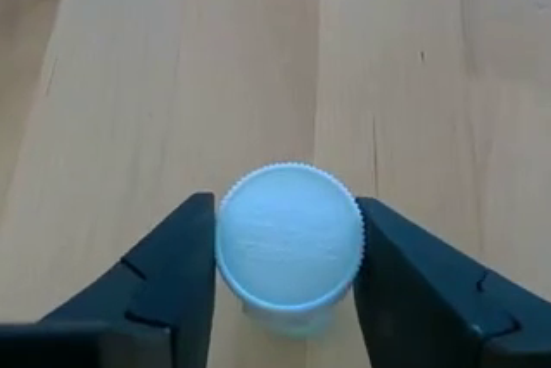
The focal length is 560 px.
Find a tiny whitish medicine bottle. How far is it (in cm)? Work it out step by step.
Position in the image: (287, 246)
Opposite edges: (243, 306), (333, 175)
Apparent size = sqrt((333 - 243)^2 + (306 - 175)^2) = 159 px
Actual size ≈ 2.8 cm
Distance from the camera = focal length * actual size / apparent size = 560 * 2.8 / 159 = 9.9 cm
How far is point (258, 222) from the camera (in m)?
0.098
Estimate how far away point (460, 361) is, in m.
0.061
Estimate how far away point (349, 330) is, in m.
0.147
